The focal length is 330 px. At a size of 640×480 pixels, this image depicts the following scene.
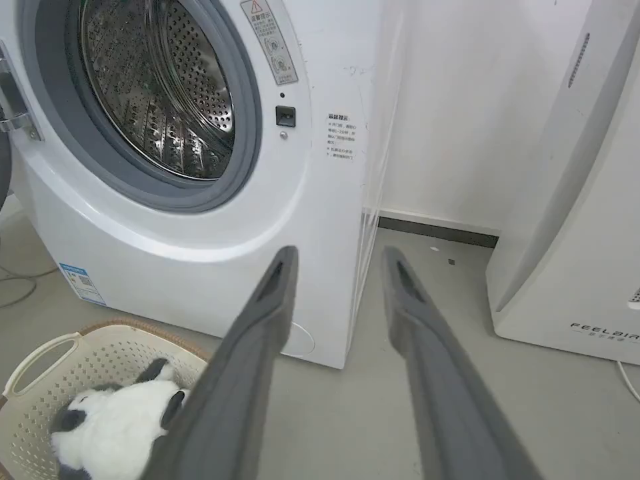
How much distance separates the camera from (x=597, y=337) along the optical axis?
606 mm

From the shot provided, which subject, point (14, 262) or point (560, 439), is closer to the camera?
point (560, 439)

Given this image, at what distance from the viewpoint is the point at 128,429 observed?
443mm

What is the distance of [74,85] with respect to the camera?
1.630ft

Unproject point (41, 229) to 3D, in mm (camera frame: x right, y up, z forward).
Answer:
(-517, 19, 618)

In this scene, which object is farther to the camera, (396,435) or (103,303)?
(103,303)

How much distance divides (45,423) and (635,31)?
0.945 meters

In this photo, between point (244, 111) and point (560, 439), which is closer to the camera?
point (244, 111)

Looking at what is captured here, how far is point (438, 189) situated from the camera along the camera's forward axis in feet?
2.949

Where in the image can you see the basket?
[41,363]

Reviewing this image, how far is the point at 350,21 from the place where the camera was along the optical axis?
0.923 ft

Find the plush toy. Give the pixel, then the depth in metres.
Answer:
(111, 427), 0.444 metres

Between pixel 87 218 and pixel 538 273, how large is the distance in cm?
77.9

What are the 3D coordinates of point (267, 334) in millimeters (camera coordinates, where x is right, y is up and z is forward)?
(-14, -25, 87)

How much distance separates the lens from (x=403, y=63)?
700 mm

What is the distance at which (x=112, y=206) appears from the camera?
1.808 feet

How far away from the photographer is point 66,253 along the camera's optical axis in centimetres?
64.3

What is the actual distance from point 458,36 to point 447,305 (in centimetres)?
60.3

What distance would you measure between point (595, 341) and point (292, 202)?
0.662 metres
